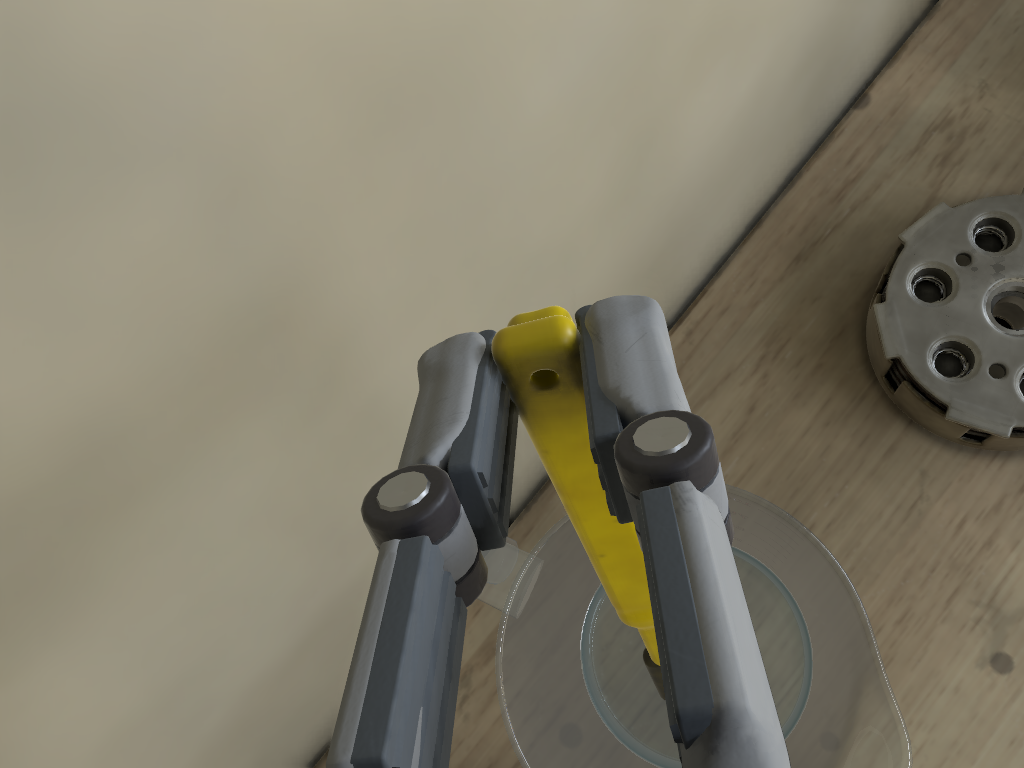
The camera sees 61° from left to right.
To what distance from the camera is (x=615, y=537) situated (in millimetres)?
174

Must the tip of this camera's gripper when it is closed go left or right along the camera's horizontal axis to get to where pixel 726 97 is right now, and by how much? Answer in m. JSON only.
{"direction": "right", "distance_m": 0.075}

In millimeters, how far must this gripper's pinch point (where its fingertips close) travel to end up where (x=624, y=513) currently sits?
22

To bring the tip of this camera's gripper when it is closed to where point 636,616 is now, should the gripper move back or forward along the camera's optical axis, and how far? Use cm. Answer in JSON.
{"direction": "forward", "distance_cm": 7.4}

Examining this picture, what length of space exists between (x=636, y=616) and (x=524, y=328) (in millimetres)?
99

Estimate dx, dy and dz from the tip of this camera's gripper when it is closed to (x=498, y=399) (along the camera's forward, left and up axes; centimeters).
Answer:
(0.0, 0.7, 0.2)

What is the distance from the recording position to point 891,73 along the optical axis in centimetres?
46.3

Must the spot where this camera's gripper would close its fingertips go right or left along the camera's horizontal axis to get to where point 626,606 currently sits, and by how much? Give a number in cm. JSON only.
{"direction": "right", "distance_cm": 2.1}

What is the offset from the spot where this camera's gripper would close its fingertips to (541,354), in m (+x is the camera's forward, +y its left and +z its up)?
(0.001, 0.001, 0.009)

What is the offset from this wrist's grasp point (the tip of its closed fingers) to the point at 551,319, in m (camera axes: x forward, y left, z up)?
(0.002, -0.001, 0.014)

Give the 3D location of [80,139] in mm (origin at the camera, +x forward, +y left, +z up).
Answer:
(133, 66, 37)

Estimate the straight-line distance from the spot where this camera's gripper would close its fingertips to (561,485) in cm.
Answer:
3.2

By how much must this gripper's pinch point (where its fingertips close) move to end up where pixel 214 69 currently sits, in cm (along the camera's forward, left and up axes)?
(1.4, 5.4, 5.6)

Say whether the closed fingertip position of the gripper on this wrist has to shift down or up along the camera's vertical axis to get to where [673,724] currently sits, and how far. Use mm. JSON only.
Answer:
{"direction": "down", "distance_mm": 25}

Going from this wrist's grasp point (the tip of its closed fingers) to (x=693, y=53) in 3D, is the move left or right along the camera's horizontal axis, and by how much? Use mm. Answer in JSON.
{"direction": "right", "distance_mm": 53}

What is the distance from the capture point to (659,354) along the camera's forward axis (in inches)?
4.75

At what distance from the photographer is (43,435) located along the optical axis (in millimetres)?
164

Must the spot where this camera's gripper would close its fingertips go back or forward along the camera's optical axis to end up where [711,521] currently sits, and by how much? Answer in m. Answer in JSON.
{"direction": "back", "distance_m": 0.035}
